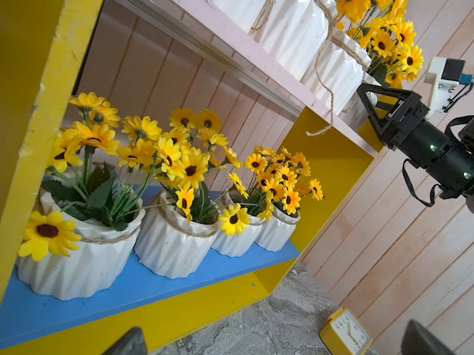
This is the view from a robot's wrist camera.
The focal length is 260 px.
Ignoring sideways offset, the blue board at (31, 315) is ahead of the fingertips along the approach axis by 0.084 m.
The distance separating the sunflower pot at (62, 277) from the fingertips is 0.224 m.
The TCP must translate sideways to align with the blue board, by 0.200 m left.
